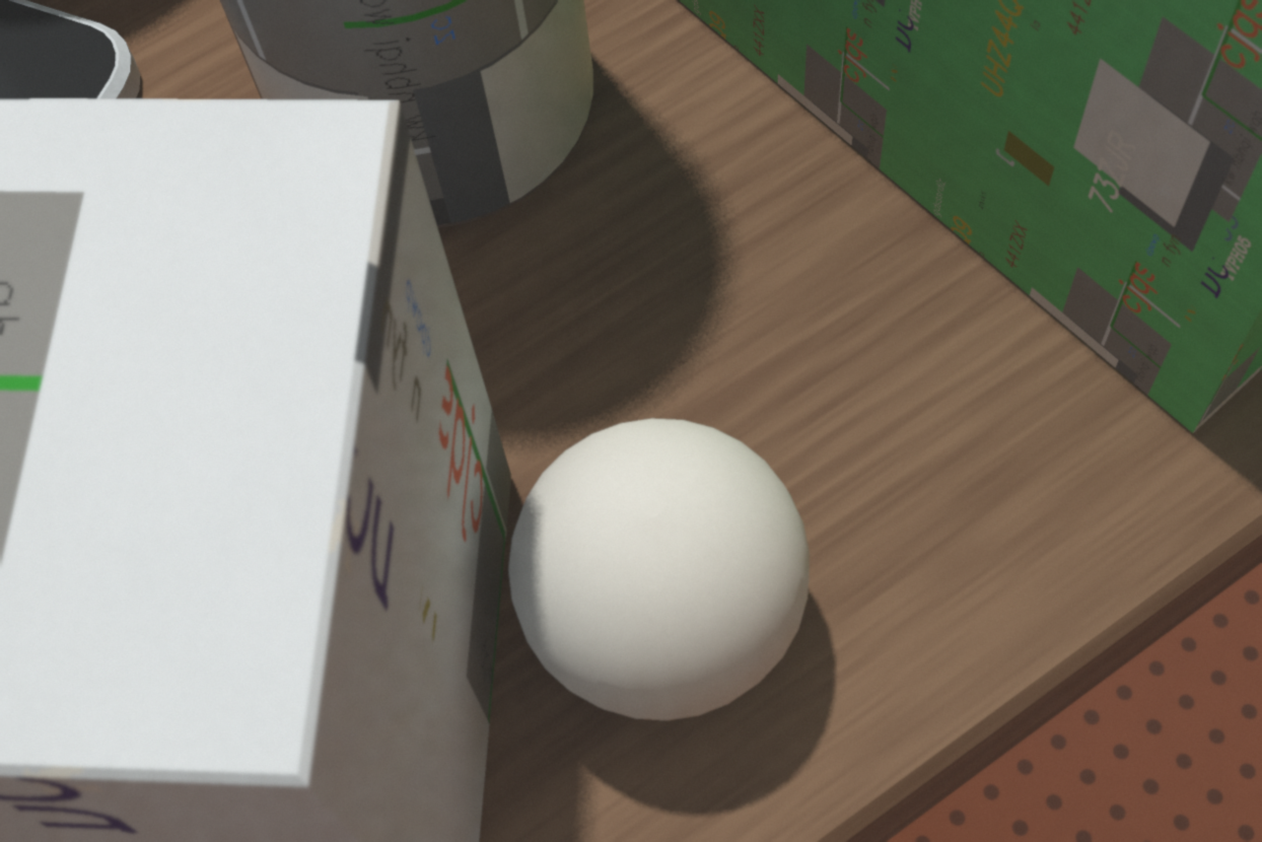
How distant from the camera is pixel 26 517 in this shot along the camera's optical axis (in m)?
0.15

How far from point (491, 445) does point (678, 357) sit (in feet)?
0.13

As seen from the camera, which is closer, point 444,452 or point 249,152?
point 249,152

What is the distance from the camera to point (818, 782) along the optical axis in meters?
0.23

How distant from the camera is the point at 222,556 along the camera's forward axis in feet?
0.50

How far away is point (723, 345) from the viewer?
264 millimetres

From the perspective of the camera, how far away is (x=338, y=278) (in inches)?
6.42

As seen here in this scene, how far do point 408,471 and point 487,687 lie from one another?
2.54 inches

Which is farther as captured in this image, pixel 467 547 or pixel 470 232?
pixel 470 232

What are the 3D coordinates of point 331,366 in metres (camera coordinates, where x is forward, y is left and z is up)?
(0.159, 0.028, 0.005)

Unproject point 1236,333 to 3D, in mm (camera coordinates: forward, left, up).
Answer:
(227, -80, 12)

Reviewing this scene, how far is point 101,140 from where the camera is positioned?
0.564 feet

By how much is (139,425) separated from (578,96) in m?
0.13

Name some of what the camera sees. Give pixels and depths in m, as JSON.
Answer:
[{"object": "ball", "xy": [660, 569], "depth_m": 0.208}]

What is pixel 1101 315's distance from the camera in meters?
0.25

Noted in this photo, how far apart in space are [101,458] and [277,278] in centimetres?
2.4

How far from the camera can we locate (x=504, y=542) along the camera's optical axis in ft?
0.82

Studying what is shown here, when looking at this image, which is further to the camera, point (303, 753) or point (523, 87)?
point (523, 87)
